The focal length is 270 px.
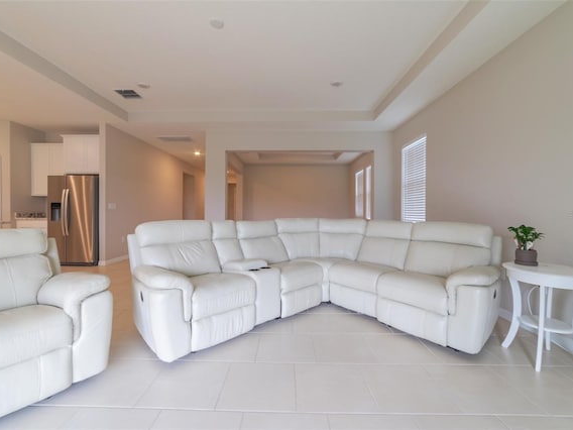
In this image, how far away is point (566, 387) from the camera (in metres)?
1.73

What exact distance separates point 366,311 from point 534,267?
4.47 feet

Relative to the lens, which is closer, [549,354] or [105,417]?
[105,417]

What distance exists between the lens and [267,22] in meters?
2.53

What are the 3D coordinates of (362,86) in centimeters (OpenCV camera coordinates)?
(110, -186, 392)

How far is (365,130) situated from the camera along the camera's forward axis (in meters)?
5.51

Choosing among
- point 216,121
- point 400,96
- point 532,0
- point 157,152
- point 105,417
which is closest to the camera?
point 105,417

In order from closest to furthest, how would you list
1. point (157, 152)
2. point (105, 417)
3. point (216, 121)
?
point (105, 417), point (216, 121), point (157, 152)

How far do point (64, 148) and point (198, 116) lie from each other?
2715mm

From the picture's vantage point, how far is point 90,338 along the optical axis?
1.62 m

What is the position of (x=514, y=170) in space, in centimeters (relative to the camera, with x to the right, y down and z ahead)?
(222, -44, 267)

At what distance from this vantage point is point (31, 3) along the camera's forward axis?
2290 millimetres

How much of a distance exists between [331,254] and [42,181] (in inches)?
228

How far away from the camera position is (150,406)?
150cm

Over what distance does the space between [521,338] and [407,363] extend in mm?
1227

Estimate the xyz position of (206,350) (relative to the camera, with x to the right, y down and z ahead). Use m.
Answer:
(-0.64, 1.07, 2.12)

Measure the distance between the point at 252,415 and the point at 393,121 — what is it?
4.88 metres

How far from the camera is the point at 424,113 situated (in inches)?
170

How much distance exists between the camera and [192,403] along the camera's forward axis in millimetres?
1535

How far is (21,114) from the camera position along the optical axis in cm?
446

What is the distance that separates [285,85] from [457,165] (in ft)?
8.37

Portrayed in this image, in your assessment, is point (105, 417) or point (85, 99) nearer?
point (105, 417)

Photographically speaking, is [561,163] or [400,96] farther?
[400,96]
